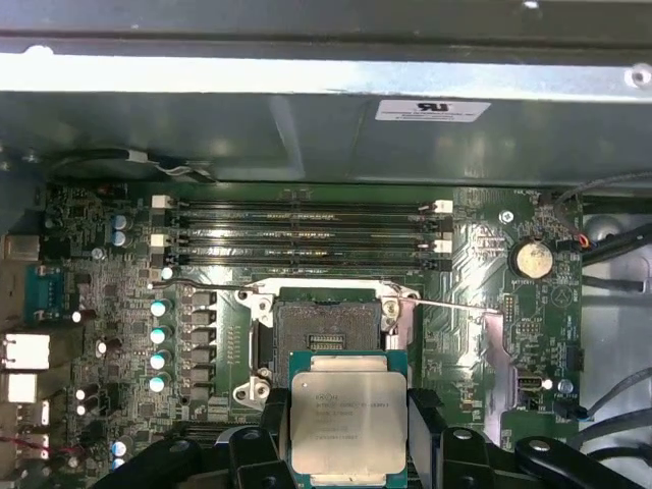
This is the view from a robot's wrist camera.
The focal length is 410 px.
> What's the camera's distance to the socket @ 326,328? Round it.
Approximately 22 centimetres.
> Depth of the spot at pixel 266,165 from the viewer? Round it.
Approximately 19 centimetres.
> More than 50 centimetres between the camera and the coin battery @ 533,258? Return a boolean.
False
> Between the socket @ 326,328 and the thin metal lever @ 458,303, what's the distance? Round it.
Approximately 8 centimetres.
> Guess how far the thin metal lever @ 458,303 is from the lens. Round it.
Approximately 23 centimetres.
